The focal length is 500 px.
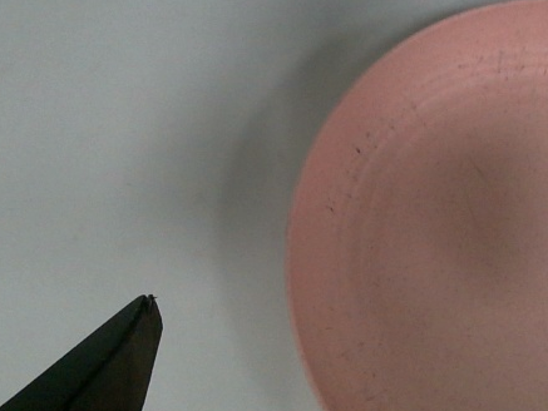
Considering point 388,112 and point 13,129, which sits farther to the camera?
point 13,129

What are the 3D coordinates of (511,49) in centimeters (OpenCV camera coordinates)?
(10.8, -7.1, 21.9)

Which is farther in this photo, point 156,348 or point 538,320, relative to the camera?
point 538,320

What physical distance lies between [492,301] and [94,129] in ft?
0.682

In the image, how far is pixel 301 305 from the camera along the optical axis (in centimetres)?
20.5

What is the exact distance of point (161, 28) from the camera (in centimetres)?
26.5

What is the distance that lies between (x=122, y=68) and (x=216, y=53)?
50mm

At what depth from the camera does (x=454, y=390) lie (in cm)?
20.8

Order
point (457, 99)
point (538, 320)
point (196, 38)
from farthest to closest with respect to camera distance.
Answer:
point (196, 38)
point (457, 99)
point (538, 320)

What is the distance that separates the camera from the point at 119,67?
0.866 ft

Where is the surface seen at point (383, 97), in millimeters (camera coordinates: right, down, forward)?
(49, -49, 221)

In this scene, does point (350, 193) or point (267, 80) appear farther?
point (267, 80)

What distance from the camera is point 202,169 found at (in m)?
0.247

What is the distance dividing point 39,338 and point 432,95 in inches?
8.56

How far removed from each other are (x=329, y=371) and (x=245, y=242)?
71 millimetres

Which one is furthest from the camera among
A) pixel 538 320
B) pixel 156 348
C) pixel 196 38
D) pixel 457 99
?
pixel 196 38

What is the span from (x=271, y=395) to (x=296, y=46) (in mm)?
167

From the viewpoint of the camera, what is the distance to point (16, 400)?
7.4cm

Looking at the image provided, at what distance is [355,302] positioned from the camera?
217 mm

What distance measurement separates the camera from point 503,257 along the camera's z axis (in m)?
0.215

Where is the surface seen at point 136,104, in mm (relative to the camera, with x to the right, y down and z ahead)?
(-70, -52, 259)

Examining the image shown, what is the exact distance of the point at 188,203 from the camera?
9.64 inches

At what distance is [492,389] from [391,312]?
52 millimetres
